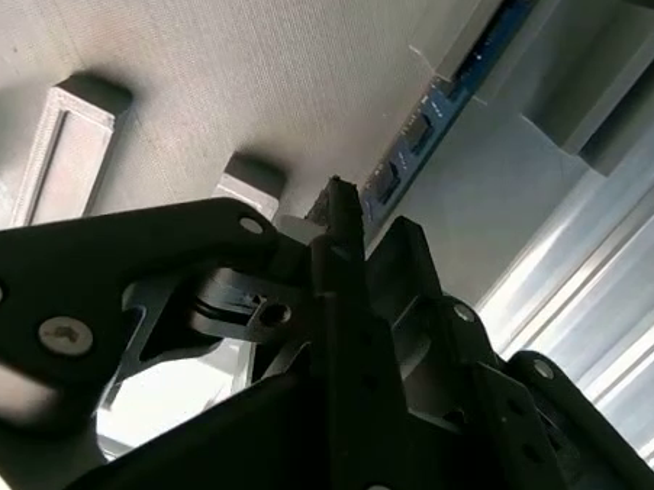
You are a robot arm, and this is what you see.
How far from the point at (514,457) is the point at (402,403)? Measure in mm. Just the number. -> 18
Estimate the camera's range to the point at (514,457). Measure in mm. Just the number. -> 82
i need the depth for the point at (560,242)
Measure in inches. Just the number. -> 7
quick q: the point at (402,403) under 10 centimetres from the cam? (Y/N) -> Y.
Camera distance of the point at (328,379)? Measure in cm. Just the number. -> 8
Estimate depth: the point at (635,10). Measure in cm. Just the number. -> 13
